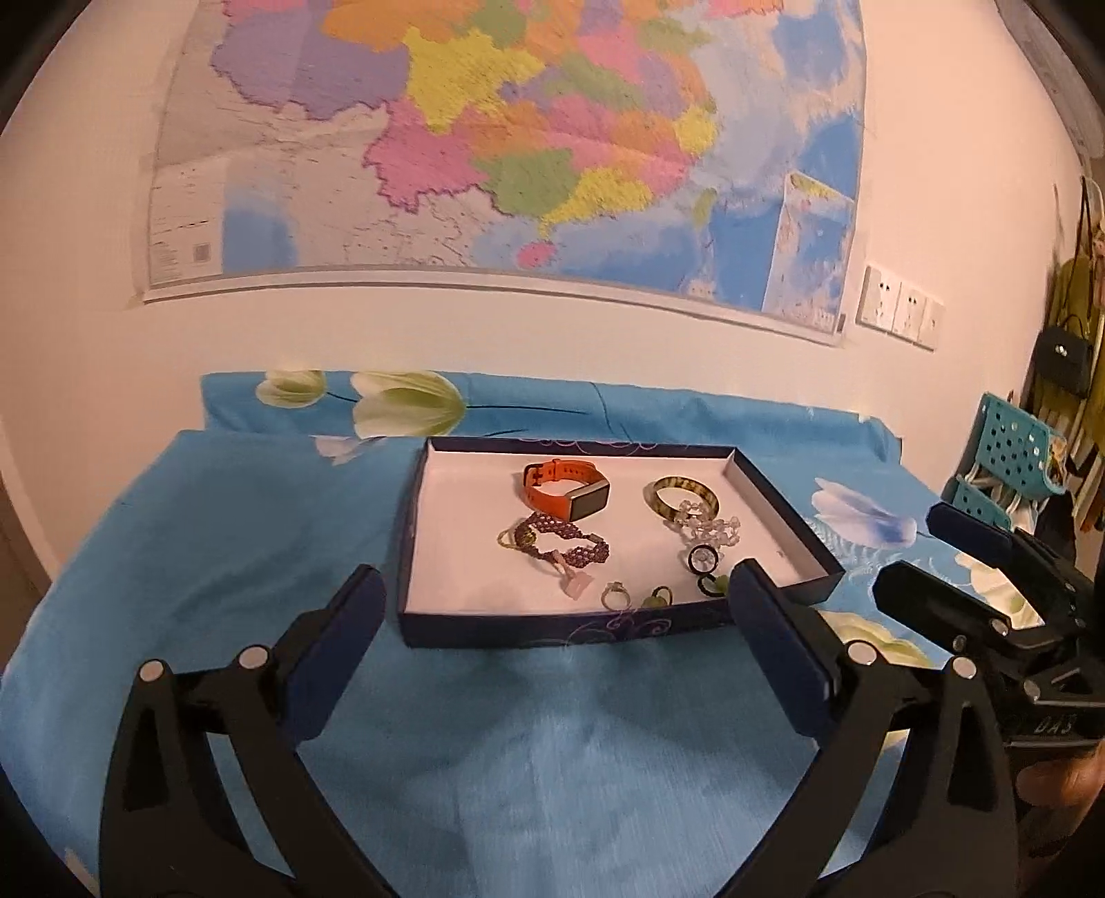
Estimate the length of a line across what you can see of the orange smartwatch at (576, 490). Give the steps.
Real span ≈ 6.4 cm
Opposite edges: (524, 490), (608, 490)
Apparent span = 608 − 524 = 84 px
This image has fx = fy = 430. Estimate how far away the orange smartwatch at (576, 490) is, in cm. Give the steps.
Depth = focal length × real span / apparent span = 430 × 6.4 / 84 = 32.8 cm
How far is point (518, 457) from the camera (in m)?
0.365
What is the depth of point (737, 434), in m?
0.496
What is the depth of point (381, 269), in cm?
37.7
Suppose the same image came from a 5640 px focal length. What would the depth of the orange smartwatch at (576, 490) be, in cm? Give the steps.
Depth = focal length × real span / apparent span = 5640 × 6.4 / 84 = 429.7 cm
